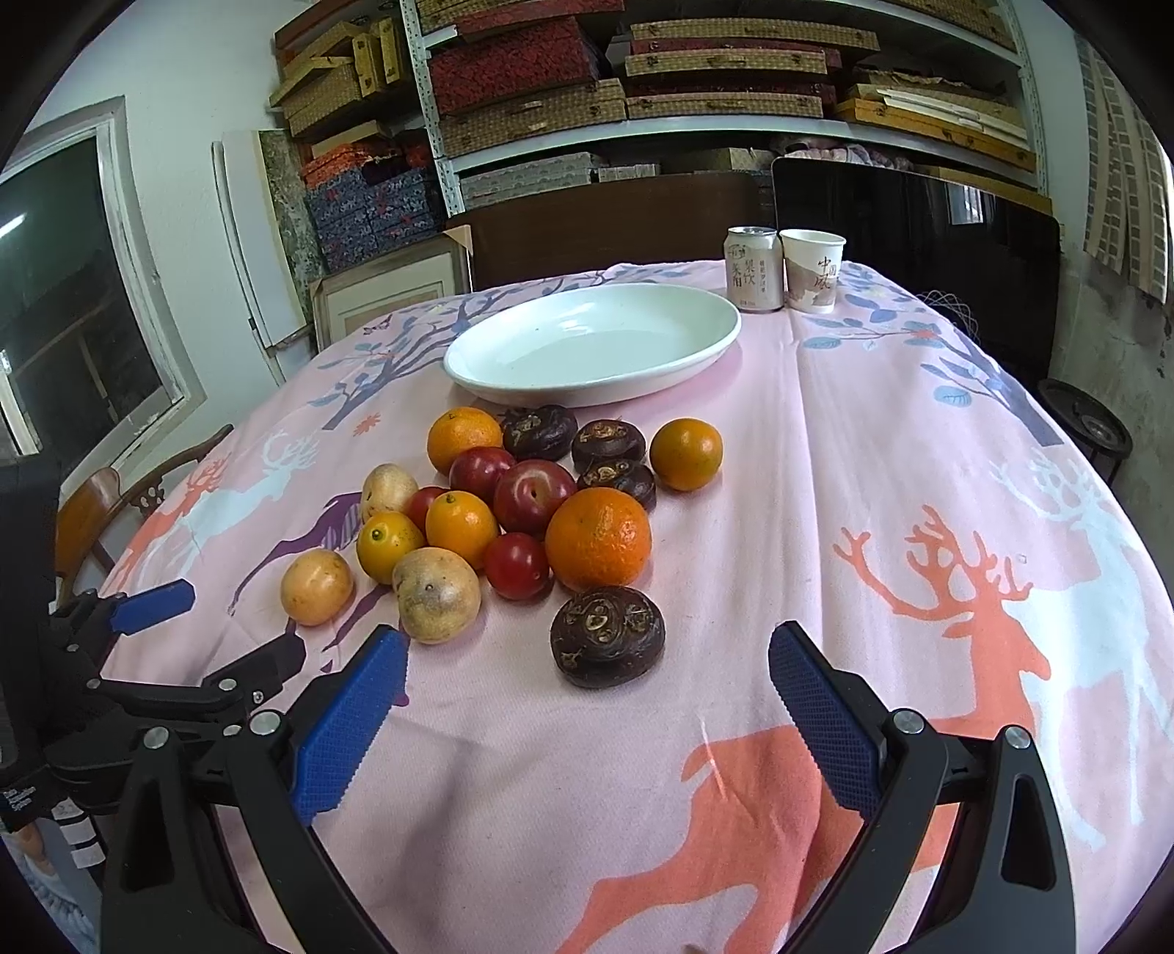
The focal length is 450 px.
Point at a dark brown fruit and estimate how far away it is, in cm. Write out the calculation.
Pixel: (605, 634)
Endpoints: (551, 637), (664, 637)
Apparent size = 664 − 551 = 113 px
Real size ≈ 4.2 cm
Depth = focal length × real size / apparent size = 450 × 4.2 / 113 = 16.7 cm
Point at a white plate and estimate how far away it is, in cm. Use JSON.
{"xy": [609, 343], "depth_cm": 40.2}
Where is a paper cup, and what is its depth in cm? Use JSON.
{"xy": [813, 253], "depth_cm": 36.4}
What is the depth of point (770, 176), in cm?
89.9
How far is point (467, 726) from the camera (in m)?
0.15
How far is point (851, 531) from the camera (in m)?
0.19
